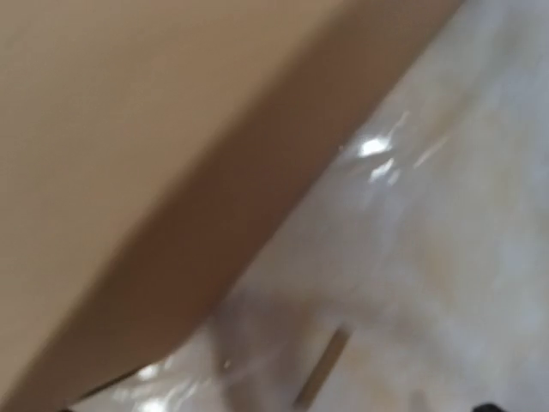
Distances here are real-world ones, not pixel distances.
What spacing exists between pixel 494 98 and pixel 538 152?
0.079 ft

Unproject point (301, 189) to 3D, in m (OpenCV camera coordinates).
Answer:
(0.010, -0.006, 0.144)

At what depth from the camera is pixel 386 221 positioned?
140 millimetres

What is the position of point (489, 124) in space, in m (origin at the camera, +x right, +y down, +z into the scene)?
(0.075, -0.028, 0.139)

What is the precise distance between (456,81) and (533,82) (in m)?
0.029

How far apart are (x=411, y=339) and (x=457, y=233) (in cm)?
3.8

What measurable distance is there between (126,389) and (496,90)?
0.167 metres

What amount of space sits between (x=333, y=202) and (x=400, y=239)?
25mm

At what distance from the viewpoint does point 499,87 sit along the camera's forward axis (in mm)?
139

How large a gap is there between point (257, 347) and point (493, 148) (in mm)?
104

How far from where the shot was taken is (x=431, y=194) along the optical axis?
13.9cm

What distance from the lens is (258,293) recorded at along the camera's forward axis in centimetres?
14.2

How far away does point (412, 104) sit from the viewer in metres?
0.142

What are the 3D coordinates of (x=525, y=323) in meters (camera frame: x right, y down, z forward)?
(0.085, 0.039, 0.132)

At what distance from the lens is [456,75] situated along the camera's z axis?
0.141 m

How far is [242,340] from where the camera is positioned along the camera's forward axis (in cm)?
14.2

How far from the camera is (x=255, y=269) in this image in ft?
0.470

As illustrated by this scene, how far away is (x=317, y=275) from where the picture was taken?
0.141 metres
